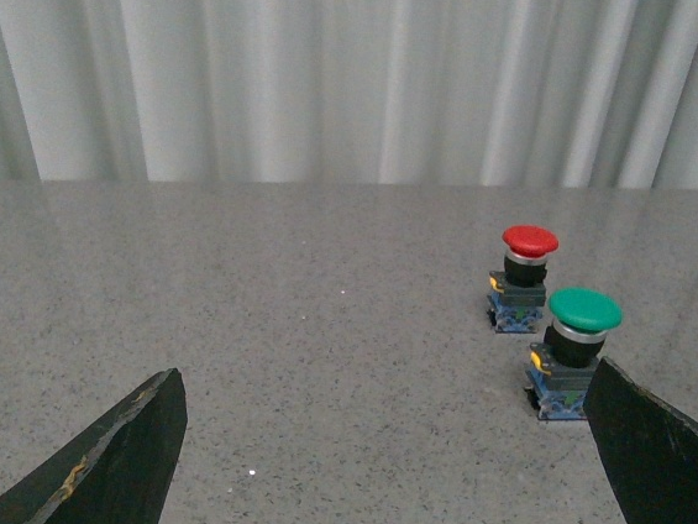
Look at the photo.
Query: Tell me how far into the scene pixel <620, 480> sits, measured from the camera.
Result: 9.0cm
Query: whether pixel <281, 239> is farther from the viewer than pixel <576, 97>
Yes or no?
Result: no
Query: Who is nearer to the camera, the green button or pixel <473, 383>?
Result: the green button
